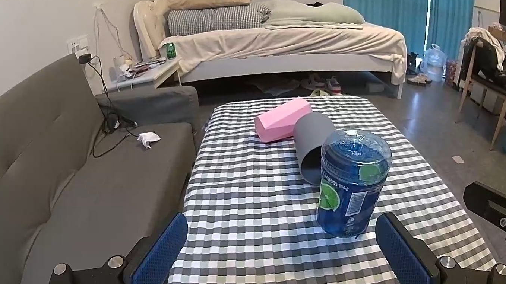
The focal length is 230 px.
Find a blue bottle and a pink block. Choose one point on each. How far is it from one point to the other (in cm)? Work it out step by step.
Blue bottle: at (356, 159), depth ≈ 20.0 cm
Pink block: at (275, 124), depth ≈ 38.8 cm
Difference across the image ≈ 9.3 cm
Depth difference = 38.8 − 20.0 = 18.8 cm
Distance = √(difference across the image² + depth difference²) = √(9.3² + 18.8²) = 21.0 cm
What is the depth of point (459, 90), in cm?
218.0
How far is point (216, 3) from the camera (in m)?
1.570
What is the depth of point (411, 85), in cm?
217.9
